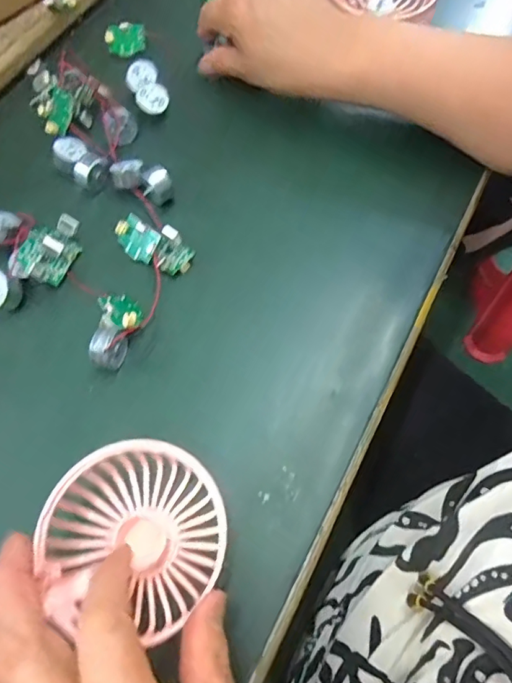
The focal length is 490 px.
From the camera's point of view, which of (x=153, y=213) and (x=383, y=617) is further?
(x=153, y=213)

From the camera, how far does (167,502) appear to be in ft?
0.873

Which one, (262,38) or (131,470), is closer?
(131,470)

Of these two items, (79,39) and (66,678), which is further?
(79,39)

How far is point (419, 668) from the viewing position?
25.6cm

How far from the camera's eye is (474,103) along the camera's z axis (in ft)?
1.052

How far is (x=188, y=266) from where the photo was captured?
13.09 inches

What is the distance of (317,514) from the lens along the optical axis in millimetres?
263

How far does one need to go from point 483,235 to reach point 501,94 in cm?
64.4

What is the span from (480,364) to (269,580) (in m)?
0.952

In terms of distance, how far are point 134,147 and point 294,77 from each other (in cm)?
13.0

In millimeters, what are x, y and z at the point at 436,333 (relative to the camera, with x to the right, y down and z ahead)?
(413, -19, 1122)

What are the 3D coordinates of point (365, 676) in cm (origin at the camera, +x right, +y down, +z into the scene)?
(6.6, 20.2, 29.5)

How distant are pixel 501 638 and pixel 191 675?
0.144m

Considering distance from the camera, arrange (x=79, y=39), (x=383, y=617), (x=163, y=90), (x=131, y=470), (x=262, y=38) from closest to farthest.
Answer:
(x=131, y=470) → (x=383, y=617) → (x=262, y=38) → (x=163, y=90) → (x=79, y=39)

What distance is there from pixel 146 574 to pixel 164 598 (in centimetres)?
1.5

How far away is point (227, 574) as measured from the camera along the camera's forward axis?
24.8 centimetres

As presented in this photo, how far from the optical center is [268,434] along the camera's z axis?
0.280 metres

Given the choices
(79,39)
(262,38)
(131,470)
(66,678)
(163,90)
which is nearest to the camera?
(66,678)

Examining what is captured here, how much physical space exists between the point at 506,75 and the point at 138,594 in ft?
1.210

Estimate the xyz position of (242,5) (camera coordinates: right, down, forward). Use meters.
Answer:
(-0.009, -0.234, 0.340)

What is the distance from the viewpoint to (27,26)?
0.405m

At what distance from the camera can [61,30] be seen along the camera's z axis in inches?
16.57
